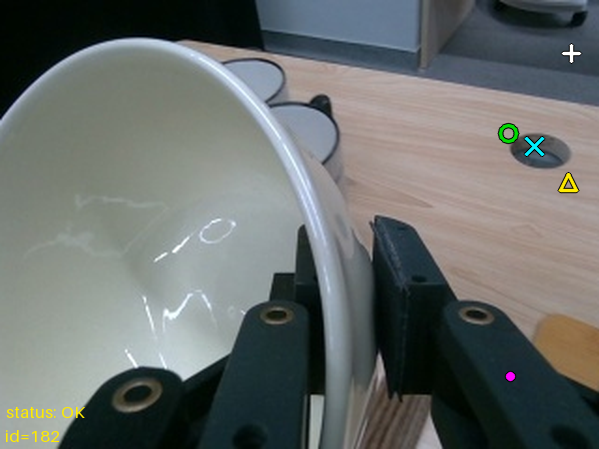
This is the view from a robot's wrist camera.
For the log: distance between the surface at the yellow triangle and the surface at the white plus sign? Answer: ~1483 mm
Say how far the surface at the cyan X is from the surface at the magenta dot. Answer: ~371 mm
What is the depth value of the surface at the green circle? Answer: ~375 mm
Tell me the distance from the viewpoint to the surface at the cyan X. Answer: ~361 mm
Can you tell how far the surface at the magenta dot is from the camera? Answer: ~53 mm
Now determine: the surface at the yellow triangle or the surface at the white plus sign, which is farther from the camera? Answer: the surface at the white plus sign
